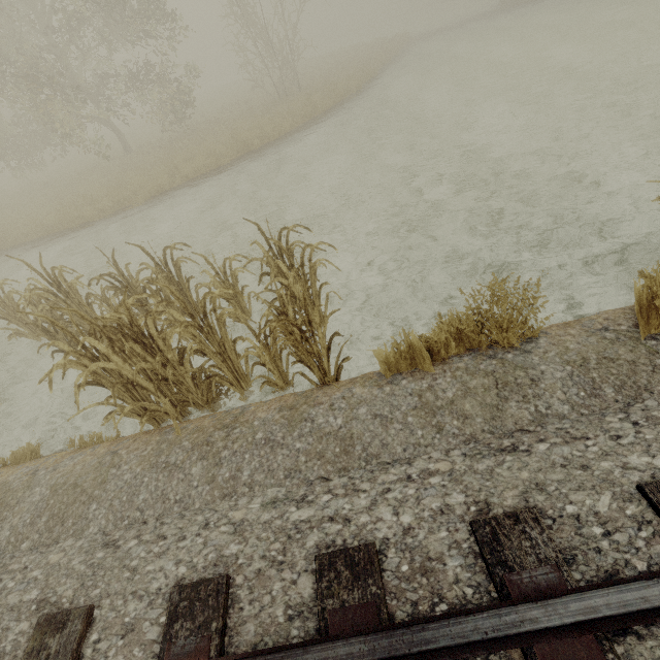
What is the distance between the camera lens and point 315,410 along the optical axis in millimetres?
3168

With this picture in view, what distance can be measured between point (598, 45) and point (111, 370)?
19834 millimetres

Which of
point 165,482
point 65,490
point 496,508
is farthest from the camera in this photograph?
point 65,490

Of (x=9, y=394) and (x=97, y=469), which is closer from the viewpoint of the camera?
(x=97, y=469)

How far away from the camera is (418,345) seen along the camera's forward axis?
125 inches

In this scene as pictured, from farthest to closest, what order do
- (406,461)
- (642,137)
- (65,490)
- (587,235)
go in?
(642,137) > (587,235) > (65,490) > (406,461)

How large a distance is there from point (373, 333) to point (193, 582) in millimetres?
3453

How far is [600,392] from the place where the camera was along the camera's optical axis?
8.42 ft

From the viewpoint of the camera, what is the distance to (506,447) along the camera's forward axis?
239 cm

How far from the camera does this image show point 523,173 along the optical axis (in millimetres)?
7059

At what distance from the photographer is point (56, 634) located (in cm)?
216

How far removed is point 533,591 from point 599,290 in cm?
403

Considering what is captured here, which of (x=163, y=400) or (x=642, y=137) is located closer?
(x=163, y=400)

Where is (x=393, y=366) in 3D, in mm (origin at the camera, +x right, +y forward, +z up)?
(643, 3346, -371)

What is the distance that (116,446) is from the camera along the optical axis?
367cm

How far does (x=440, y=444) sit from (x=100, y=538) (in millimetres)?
2903

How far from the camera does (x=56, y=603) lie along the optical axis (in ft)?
7.72

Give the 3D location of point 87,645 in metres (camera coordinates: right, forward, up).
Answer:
(-1.56, 2.11, -2.02)

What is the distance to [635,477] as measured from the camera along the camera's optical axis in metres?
2.00

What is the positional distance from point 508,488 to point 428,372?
1.23 meters

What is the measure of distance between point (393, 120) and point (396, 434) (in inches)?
525

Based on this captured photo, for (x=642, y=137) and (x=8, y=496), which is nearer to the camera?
(x=8, y=496)

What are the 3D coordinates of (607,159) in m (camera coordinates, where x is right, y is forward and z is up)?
(5.55, 6.59, 3.41)
